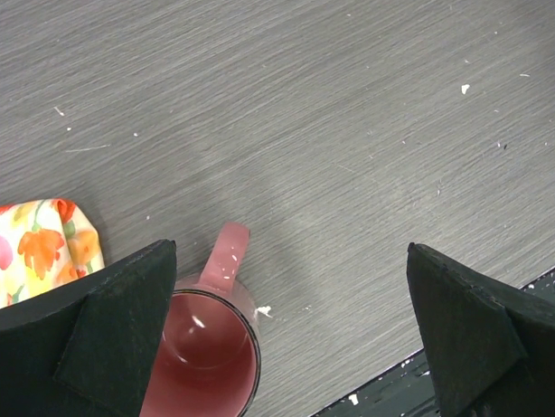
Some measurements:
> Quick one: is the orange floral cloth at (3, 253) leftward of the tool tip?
Yes
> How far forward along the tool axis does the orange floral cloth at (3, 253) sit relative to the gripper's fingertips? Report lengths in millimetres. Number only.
65
